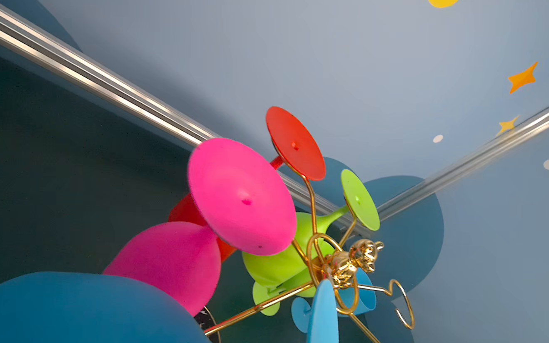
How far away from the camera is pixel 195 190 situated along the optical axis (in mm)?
140

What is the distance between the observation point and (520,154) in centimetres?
68.9

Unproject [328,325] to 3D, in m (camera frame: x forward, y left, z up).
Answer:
(0.114, -0.024, -0.063)

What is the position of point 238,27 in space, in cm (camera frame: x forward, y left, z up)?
(45.7, 5.1, 19.3)

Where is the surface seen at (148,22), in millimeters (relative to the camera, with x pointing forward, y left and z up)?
(441, 169, 186)

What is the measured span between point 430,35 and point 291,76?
0.250 metres

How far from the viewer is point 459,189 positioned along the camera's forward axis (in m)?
0.762

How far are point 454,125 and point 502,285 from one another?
38.7 cm

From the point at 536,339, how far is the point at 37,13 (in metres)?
1.030

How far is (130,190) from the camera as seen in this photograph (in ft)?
1.504

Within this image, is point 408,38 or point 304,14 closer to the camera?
point 304,14

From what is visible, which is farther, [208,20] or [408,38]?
[408,38]

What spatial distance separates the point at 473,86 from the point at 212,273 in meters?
0.649

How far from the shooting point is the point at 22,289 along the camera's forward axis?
0.126 meters

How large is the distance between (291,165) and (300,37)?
311 millimetres

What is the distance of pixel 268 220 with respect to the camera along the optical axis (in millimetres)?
164

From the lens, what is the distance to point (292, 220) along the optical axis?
17.9 centimetres

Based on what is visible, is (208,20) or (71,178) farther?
(208,20)

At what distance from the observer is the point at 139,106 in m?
0.481

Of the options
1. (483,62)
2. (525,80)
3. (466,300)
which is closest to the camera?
(483,62)

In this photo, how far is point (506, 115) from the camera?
0.664 metres

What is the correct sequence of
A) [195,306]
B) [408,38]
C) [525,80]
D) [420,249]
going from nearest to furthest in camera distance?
1. [195,306]
2. [408,38]
3. [525,80]
4. [420,249]

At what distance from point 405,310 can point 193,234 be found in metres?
0.767
